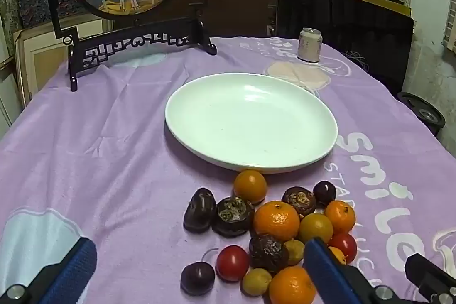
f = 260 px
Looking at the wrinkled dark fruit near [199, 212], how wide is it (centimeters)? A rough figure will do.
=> The wrinkled dark fruit near [199, 212]: about 3 cm.
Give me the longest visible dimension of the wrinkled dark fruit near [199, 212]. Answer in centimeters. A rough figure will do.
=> I'd put the wrinkled dark fruit near [199, 212] at 5 cm.
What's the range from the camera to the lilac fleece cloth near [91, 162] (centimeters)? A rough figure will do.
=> Approximately 33 cm.
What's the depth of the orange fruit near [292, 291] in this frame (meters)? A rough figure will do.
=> The depth is 0.17 m.
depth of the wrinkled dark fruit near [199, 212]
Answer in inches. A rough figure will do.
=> It's about 9 in away.
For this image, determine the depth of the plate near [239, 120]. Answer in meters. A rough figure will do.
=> The depth is 0.39 m.
